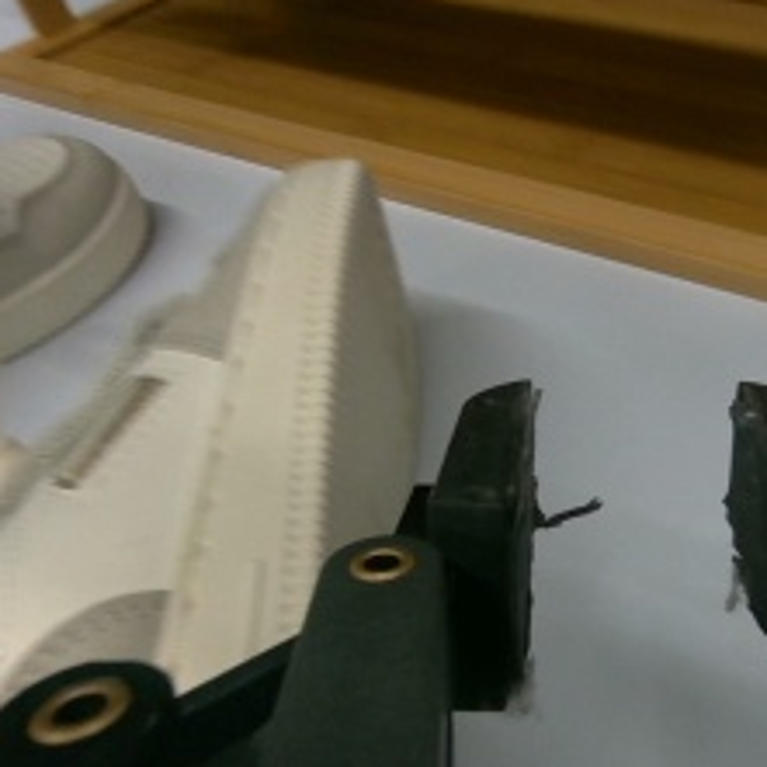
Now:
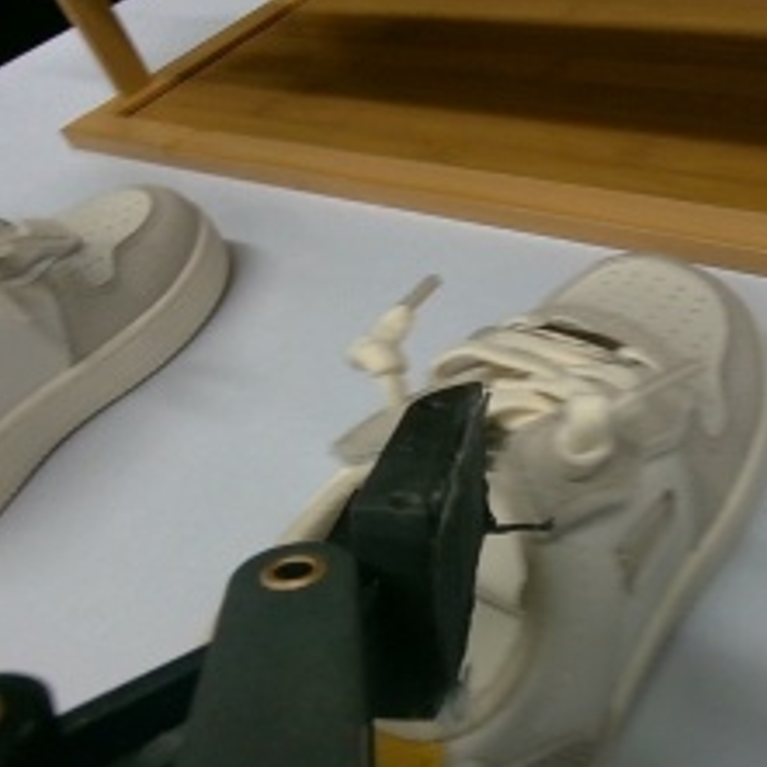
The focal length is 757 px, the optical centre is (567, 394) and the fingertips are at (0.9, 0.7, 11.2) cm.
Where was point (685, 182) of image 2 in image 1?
[618, 181]
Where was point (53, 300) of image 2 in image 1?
out of view
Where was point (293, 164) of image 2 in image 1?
[223, 128]
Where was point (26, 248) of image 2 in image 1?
out of view
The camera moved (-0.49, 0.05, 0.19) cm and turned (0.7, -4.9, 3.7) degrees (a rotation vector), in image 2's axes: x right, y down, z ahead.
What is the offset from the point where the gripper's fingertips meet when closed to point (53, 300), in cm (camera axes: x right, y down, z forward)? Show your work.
In image 1: out of view, so can't triangulate
Depth by eye ~ 22.0 cm
Right of the camera ~ -15.1 cm
Down from the camera ~ -2.8 cm
From the fingertips = (right, down, depth) - fingertips = (-15.1, -2.8, 22.0) - (0.9, 0.7, 11.2) = (-16.0, -3.5, 10.8) cm
Between the fingers? no
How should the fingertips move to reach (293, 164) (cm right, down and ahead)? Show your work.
In image 1: (223, 128)
Lens distortion: small
Without the rotation = (223, 128) rotated by (-0.7, 4.9, -3.7) degrees = (284, 167)
Disparity in x = 284 - 293 = -9 px, too small to triangulate
Depth by eye ~ 31.7 cm
Right of the camera = (x - centre x) * depth / focal length = (293 - 567) * 31.7 / 757 = -11.5 cm
Down from the camera = (y - centre y) * depth / focal length = (164 - 394) * 31.7 / 757 = -9.6 cm
From the fingertips = (right, down, depth) - fingertips = (-11.5, -9.6, 31.7) - (0.9, 0.7, 11.2) = (-12.4, -10.3, 20.5) cm
Between the fingers? no
